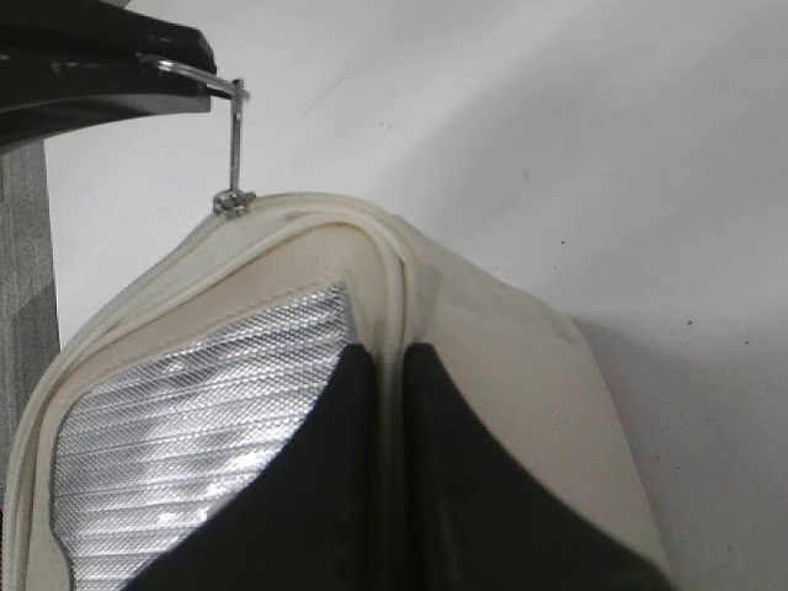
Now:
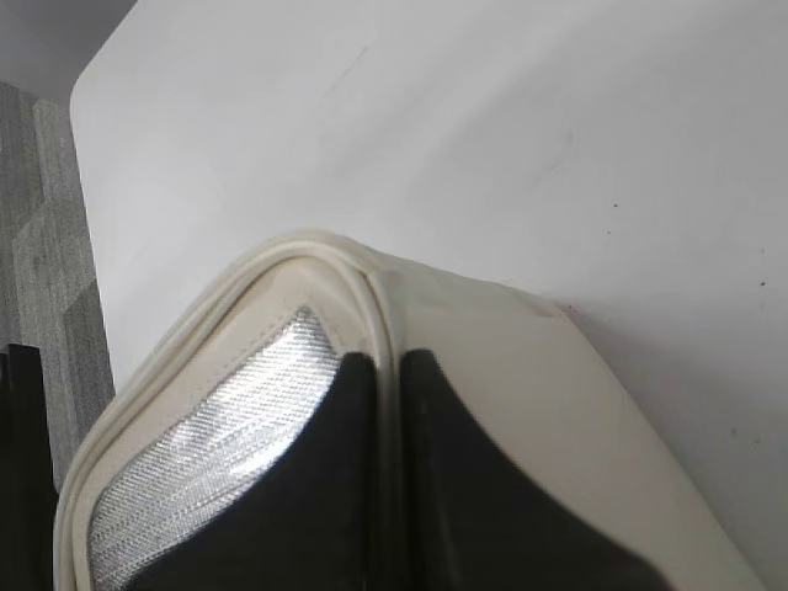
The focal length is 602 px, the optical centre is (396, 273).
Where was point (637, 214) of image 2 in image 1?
[611, 238]
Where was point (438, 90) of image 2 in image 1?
[434, 100]
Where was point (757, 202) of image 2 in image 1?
[725, 236]
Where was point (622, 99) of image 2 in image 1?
[608, 126]
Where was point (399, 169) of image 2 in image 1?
[388, 172]
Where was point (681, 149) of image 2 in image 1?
[658, 179]
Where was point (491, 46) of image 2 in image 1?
[489, 63]
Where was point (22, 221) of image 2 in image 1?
out of view
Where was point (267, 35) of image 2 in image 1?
[272, 29]
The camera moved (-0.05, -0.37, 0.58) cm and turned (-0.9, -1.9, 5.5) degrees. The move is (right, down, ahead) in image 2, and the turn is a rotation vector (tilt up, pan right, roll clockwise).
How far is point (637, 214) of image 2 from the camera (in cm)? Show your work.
Match in image 1: (611, 238)
Lens distortion: small
Corrected for the turn = (611, 238) rotated by (0.9, 1.9, -5.5) degrees = (629, 206)
Shift in x = 629 - 637 = -8 px, too small to triangulate
Depth by eye ≈ 22.9 cm
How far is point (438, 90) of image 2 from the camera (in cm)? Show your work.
Match in image 1: (434, 100)
Lens distortion: small
Corrected for the turn = (434, 100) rotated by (0.9, 1.9, -5.5) degrees = (437, 86)
Shift in y = 86 - 90 = -4 px, too small to triangulate
Depth by eye ≈ 30.5 cm
